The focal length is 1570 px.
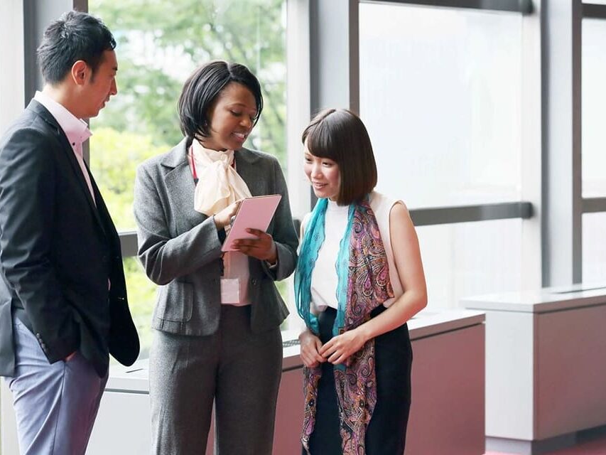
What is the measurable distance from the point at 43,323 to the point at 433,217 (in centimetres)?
618

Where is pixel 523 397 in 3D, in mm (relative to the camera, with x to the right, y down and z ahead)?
(1191, 920, 8515)

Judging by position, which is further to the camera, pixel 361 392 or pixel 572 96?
pixel 572 96

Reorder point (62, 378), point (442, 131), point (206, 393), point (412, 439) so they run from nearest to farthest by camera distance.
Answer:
point (62, 378) → point (206, 393) → point (412, 439) → point (442, 131)

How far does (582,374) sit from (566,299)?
1.65 ft

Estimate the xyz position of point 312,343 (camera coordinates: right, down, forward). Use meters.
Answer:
(0.03, 0.36, 4.82)

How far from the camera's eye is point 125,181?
6.92 m

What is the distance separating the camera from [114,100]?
6.93 metres

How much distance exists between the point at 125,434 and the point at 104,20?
2.08 m

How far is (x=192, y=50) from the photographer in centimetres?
759

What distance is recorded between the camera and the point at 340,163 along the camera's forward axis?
186 inches

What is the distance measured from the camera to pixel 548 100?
35.4ft

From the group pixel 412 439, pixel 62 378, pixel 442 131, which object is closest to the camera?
pixel 62 378

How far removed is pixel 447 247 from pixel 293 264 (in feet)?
17.5

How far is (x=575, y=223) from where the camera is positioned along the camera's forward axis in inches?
419

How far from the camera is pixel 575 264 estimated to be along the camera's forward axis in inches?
424

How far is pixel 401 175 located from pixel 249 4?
1.84 m

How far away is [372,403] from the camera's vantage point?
15.4 feet

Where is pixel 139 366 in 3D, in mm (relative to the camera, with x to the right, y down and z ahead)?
(-607, 516, 5847)

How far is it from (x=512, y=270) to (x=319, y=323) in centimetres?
613

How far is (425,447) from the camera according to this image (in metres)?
7.35

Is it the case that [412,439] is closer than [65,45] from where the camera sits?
No

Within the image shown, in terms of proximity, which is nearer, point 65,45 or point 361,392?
point 65,45
